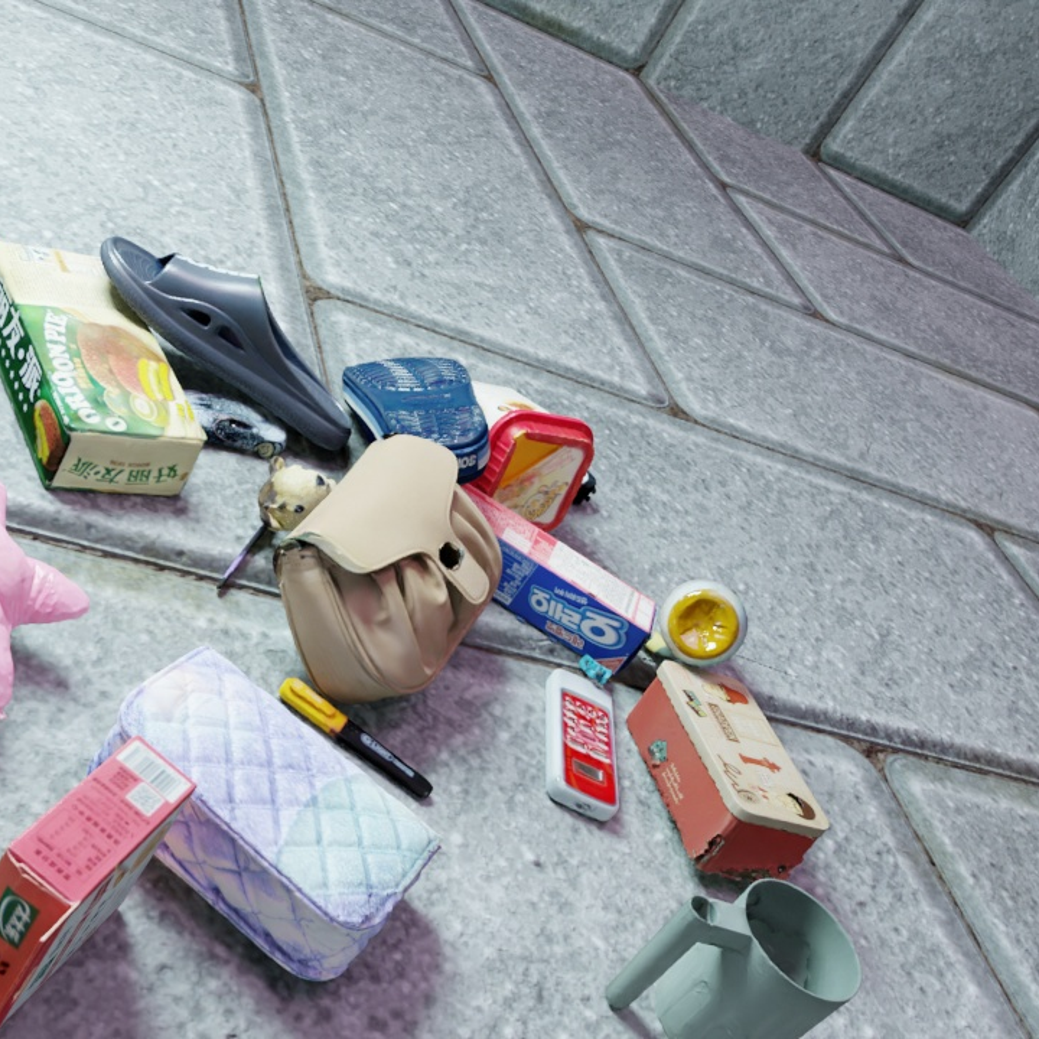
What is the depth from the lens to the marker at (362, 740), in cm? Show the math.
Edge pixels: (282, 684), (429, 796)
Physical size across the line of sight ≈ 12.5 cm
Apparent size = sqrt((429 - 282)^2 + (796 - 684)^2) = 185 px
Focal length ≈ 1320 px
Distance = focal length * physical size / apparent size = 1320 * 12.5 / 185 = 89.2 cm
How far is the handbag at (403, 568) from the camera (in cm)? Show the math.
Edge pixels: (466, 492), (305, 669)
Physical size across the line of sight ≈ 17.1 cm
Apparent size = sqrt((466 - 305)^2 + (669 - 492)^2) = 239 px
Distance = focal length * physical size / apparent size = 1320 * 17.1 / 239 = 94.4 cm
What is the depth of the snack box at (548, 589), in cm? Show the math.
Edge pixels: (464, 488), (655, 609)
Physical size across the line of sight ≈ 18.9 cm
Apparent size = sqrt((655 - 464)^2 + (609 - 488)^2) = 226 px
Distance = focal length * physical size / apparent size = 1320 * 18.9 / 226 = 110.4 cm
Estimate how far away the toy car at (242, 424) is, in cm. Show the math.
Edge pixels: (191, 407), (287, 436)
Physical size across the line of sight ≈ 8.3 cm
Apparent size = sqrt((287 - 191)^2 + (436 - 407)^2) = 100 px
Distance = focal length * physical size / apparent size = 1320 * 8.3 / 100 = 109.6 cm
